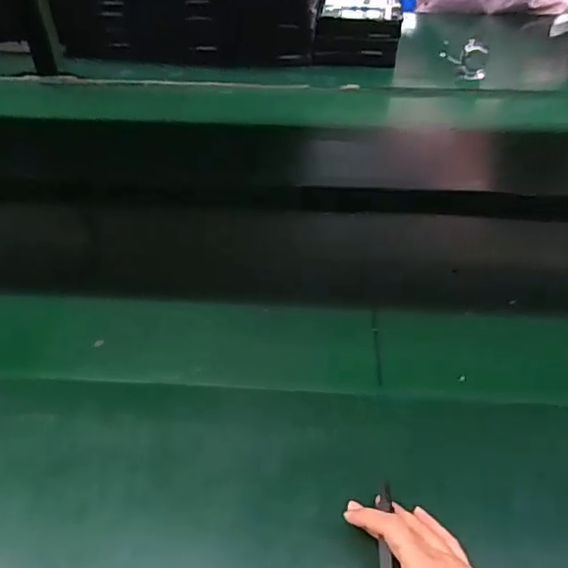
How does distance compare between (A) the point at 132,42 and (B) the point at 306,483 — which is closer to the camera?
(B) the point at 306,483

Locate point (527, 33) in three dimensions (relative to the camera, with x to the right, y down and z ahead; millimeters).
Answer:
(550, -566, 1266)

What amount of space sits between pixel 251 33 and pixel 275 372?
0.71 metres

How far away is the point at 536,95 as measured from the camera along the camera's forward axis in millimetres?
1323

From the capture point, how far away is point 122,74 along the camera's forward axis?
39.44 inches

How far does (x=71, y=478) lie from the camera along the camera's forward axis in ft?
1.50

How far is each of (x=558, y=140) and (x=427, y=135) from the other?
1.105 feet

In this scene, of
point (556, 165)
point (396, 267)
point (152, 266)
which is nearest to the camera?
point (152, 266)

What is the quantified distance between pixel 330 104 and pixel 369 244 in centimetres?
26.9

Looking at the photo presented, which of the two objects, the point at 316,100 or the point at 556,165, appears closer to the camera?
the point at 316,100

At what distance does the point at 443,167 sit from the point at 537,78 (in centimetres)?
28.2

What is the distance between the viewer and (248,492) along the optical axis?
1.534ft

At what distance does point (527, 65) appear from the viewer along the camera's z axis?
4.262 feet

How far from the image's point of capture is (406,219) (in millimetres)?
1050

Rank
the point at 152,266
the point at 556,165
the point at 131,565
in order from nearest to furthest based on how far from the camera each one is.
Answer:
the point at 131,565
the point at 152,266
the point at 556,165

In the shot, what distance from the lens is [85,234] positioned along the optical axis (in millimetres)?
889

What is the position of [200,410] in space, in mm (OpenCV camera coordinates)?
(-78, 119, 513)

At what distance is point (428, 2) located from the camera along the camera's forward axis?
4.320 feet

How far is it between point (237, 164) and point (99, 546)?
2.256 ft

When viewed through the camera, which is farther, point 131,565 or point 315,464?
point 315,464

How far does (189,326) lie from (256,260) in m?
0.39

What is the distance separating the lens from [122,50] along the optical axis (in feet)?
3.31

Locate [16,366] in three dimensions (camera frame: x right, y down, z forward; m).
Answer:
(-0.264, 0.081, 0.535)
